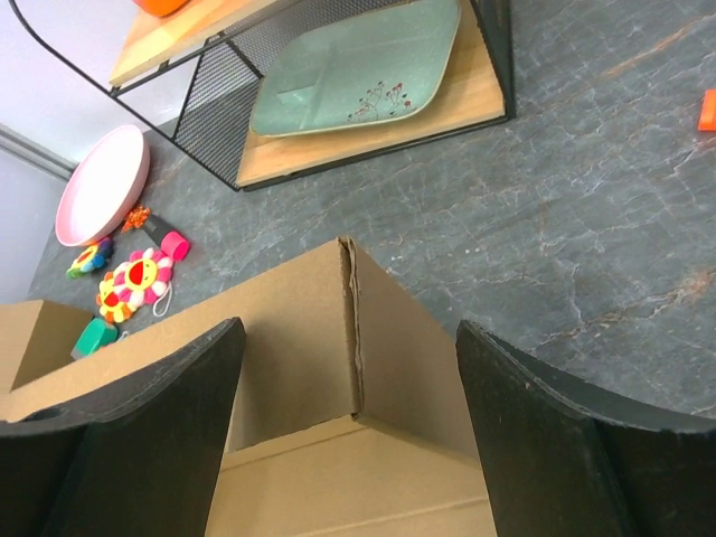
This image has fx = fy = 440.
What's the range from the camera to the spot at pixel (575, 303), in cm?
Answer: The camera is 26.9 centimetres from the spot at pixel (575, 303).
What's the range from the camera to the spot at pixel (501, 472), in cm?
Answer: The camera is 10.7 centimetres from the spot at pixel (501, 472).
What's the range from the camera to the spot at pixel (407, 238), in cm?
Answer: The camera is 35.1 centimetres from the spot at pixel (407, 238).
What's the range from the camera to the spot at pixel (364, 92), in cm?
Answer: The camera is 40.7 centimetres from the spot at pixel (364, 92).
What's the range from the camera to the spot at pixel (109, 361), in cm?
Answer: The camera is 18.6 centimetres from the spot at pixel (109, 361).
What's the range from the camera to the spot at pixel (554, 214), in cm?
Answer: The camera is 29.6 centimetres from the spot at pixel (554, 214).
